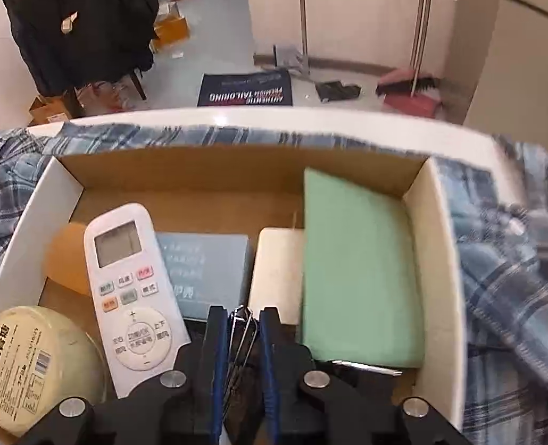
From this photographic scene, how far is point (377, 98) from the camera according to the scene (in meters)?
1.372

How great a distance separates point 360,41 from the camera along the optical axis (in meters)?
1.318

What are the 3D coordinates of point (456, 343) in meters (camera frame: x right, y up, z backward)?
(0.076, -0.048, -0.112)

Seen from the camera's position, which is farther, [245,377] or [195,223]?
[195,223]

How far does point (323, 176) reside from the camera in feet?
0.571

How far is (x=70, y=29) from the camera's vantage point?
0.936m

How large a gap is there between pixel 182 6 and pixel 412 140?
2.838 metres

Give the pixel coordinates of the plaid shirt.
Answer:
[532, 282]

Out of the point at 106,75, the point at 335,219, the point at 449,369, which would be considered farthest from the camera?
the point at 106,75

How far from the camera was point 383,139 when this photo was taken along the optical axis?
237 mm

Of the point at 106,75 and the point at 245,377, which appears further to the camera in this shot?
the point at 106,75

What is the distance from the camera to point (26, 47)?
924mm

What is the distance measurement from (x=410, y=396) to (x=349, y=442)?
0.339 feet

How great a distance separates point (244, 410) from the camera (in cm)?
12.8

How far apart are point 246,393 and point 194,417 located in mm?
71

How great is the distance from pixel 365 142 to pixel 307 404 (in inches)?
7.78

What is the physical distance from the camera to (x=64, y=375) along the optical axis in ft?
0.352

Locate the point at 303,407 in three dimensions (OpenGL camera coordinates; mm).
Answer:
(8, -46, -72)
